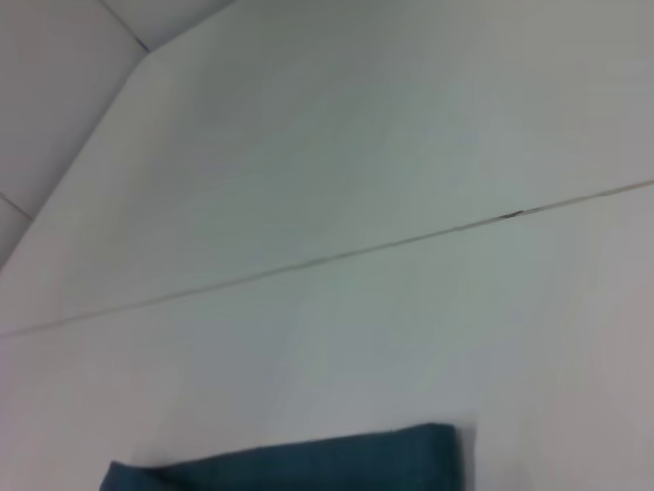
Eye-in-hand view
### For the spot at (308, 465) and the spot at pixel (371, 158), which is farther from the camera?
spot at pixel (371, 158)

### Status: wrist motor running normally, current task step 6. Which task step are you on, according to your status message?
I'm on task step 6.

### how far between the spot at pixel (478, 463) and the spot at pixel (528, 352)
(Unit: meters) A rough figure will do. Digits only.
0.06

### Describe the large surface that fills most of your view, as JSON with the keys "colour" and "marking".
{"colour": "off-white", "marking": "a thin seam line running across it"}

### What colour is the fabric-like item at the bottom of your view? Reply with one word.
Teal

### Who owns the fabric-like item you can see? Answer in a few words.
Can't tell from the photo.

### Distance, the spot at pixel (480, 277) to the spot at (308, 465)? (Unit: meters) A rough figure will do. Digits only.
0.13

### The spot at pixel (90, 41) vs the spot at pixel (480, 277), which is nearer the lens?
spot at pixel (480, 277)

